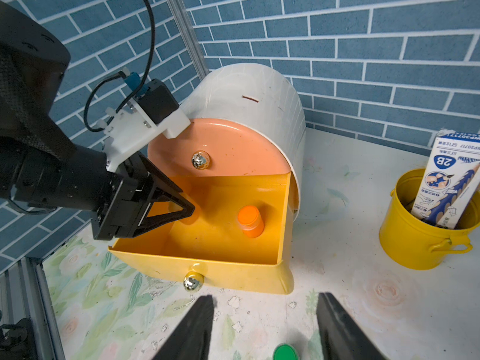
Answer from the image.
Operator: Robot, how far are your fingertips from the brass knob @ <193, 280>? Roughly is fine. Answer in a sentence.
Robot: The brass knob @ <193, 280> sits 166 mm from the gripper's fingertips.
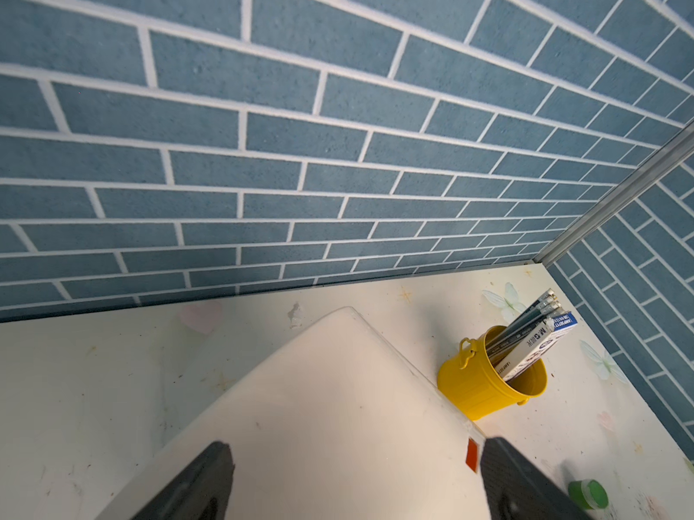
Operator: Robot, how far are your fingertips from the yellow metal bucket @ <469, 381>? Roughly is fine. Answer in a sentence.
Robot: The yellow metal bucket sits 350 mm from the gripper's fingertips.
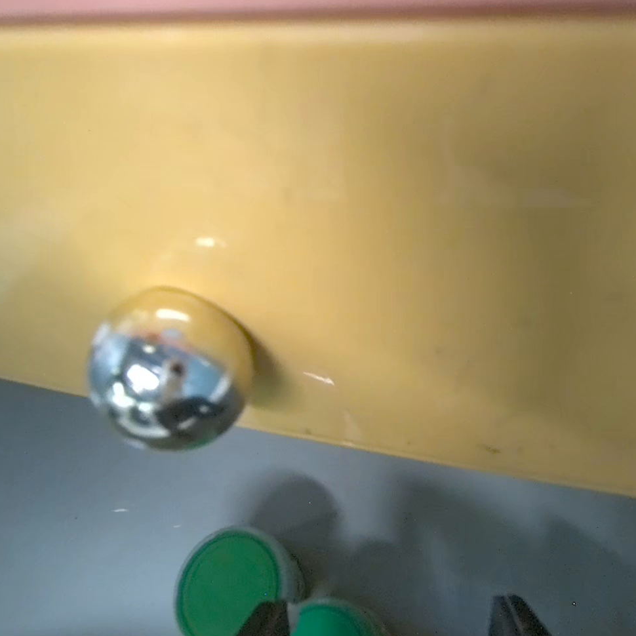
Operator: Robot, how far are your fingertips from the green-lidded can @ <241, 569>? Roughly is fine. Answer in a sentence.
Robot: The green-lidded can @ <241, 569> sits 54 mm from the gripper's fingertips.
